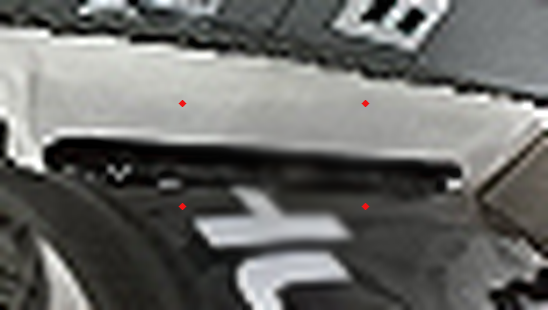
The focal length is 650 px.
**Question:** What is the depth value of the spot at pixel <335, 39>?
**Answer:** The camera is 34 cm from the spot at pixel <335, 39>.

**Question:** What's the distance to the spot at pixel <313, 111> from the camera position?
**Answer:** I'd say 31 cm.

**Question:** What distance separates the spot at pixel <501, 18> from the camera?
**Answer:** 40 cm.

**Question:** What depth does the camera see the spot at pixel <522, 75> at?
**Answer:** Looks like 46 cm.

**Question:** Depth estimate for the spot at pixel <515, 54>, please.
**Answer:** It's about 44 cm away.

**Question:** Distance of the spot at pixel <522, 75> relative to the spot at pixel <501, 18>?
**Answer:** Approximately 8 cm.

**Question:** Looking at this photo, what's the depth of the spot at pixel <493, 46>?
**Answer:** I'd say 42 cm.

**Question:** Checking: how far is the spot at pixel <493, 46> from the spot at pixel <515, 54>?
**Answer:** My estimate is 3 cm.

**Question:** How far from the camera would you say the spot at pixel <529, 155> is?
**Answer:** Around 42 cm.

